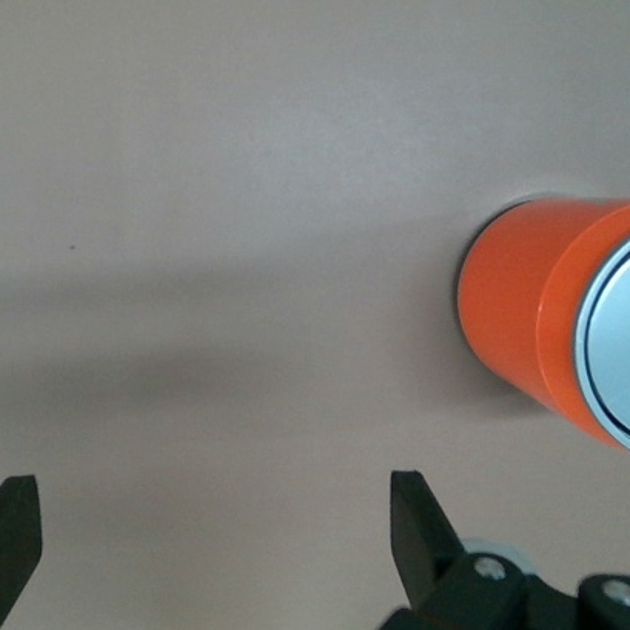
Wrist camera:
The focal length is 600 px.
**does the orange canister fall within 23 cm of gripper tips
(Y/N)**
N

